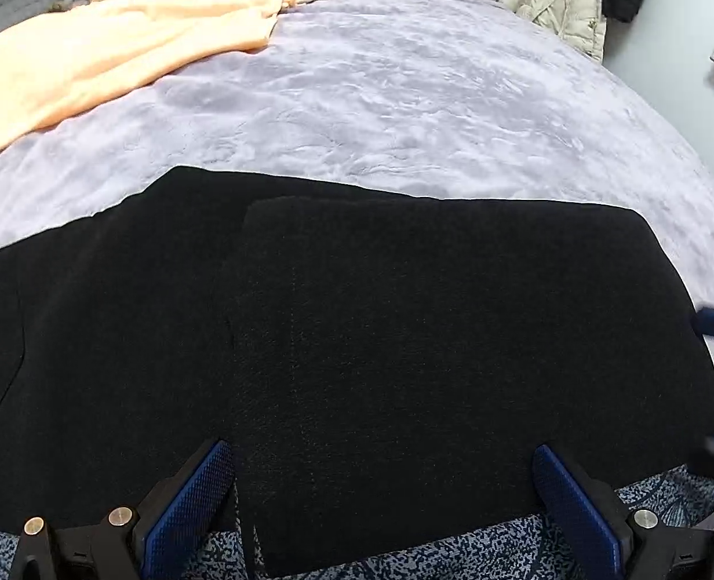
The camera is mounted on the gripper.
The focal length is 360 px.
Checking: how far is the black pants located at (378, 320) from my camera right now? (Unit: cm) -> about 12.6 centimetres
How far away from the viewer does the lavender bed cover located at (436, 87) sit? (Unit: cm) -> about 30.9 centimetres
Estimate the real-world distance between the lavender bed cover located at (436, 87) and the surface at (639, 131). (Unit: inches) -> about 13.8 inches
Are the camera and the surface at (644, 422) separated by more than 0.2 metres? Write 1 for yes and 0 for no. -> 0
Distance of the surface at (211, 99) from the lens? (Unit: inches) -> about 10.0 inches
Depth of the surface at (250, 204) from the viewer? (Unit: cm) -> about 15.5 centimetres
